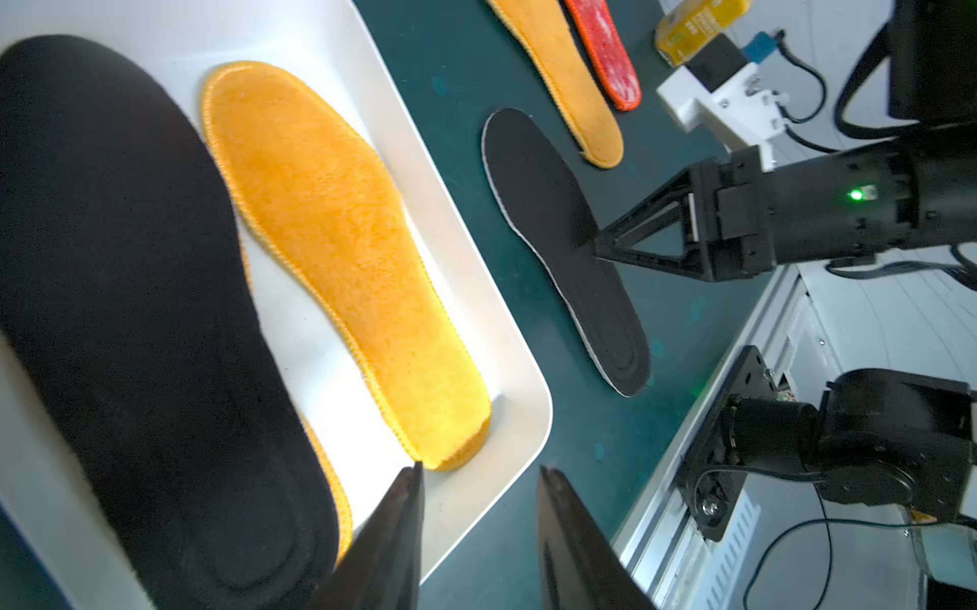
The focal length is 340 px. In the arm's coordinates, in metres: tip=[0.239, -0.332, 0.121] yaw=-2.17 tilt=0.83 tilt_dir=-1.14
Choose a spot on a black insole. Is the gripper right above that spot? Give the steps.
Black insole: pixel (132, 316)
Going straight down, the gripper lands at: (388, 435)
Gap right in the picture ≈ -0.104 m
Gap up in the picture ≈ 0.050 m
Picture right, in the arm's axes = (cos(yaw), sin(yaw)) = (cos(-2.17), sin(-2.17)) = (-0.564, -0.826)
Picture up, in the arm's axes = (-sin(yaw), cos(yaw)) = (0.826, -0.564)
Move = gap right * picture right + gap up * picture up = -0.104 * (-0.564, -0.826) + 0.050 * (0.826, -0.564) = (0.100, 0.058) m
New position = tip + move = (0.239, -0.332) + (0.100, 0.058) = (0.339, -0.274) m
Length of the move = sqrt(0.100^2 + 0.058^2) = 0.116 m
Lined up (within 0.02 m)? 0.116 >= 0.02, so no
